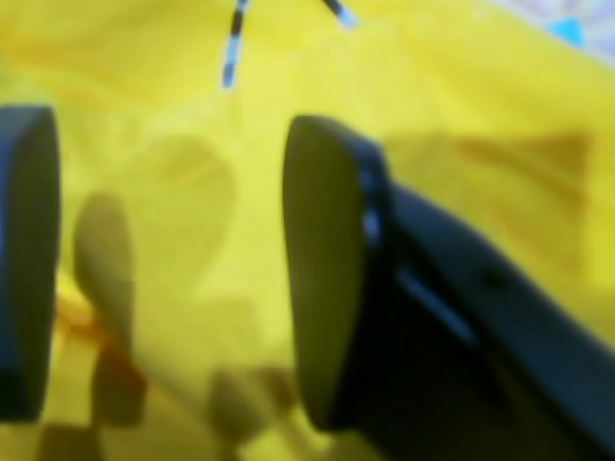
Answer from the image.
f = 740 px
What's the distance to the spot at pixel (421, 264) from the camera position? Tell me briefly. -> Estimated at 3.4 in.
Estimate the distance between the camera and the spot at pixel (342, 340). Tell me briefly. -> It's about 3.7 in away.
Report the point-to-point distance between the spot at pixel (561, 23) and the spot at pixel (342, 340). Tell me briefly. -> They're about 4.9 in apart.
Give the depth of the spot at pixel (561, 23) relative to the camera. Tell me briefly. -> Around 7.4 in.
